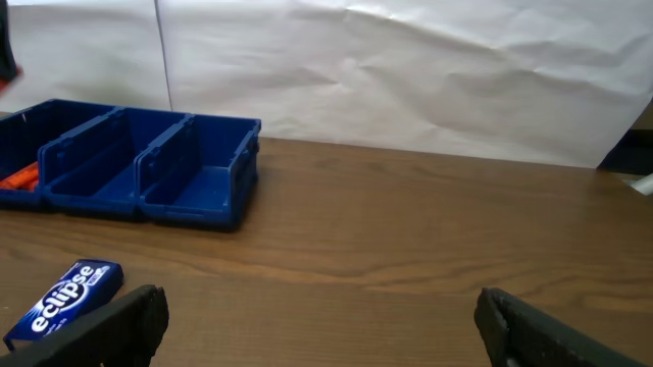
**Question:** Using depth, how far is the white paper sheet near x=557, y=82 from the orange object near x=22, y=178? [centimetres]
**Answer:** roughly 73.8 centimetres

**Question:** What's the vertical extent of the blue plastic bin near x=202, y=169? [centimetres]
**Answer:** Its top is 8.6 centimetres up.

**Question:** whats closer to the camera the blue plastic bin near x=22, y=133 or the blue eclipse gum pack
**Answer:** The blue eclipse gum pack sits closer.

